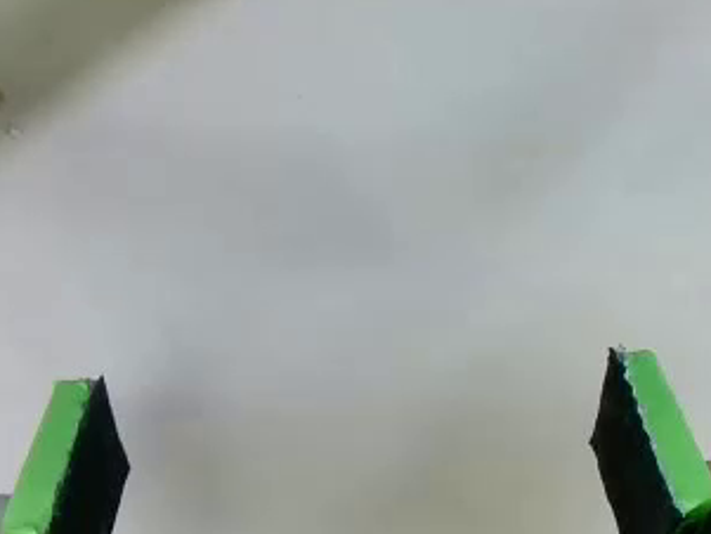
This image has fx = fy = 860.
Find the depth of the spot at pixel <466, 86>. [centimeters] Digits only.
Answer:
23.3
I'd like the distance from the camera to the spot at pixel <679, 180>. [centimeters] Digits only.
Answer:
22.8
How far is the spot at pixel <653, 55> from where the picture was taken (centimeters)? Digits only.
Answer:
22.7
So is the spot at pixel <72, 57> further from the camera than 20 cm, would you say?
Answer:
yep
